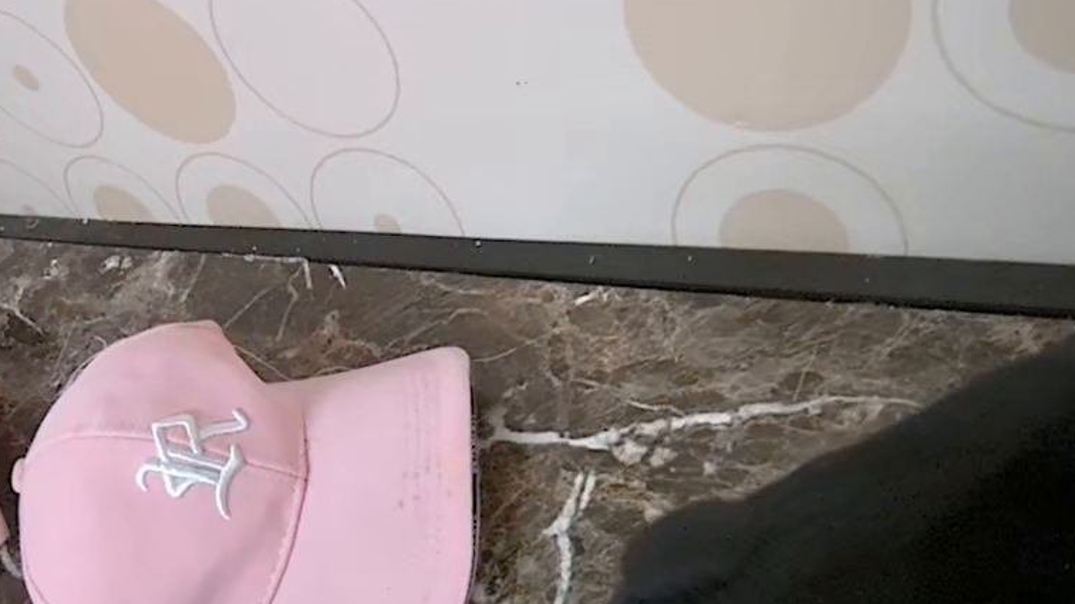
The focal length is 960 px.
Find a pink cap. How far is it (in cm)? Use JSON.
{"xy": [241, 518], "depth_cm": 39.3}
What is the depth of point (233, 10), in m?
0.48
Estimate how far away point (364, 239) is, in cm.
55.8
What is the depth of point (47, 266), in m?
0.66
